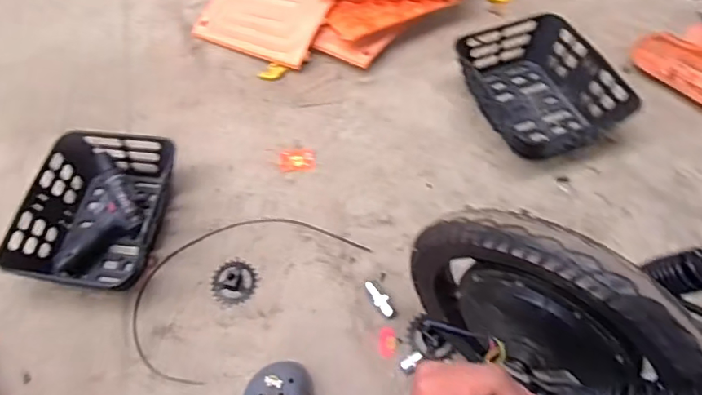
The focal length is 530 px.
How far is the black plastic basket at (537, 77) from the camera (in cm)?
115.7
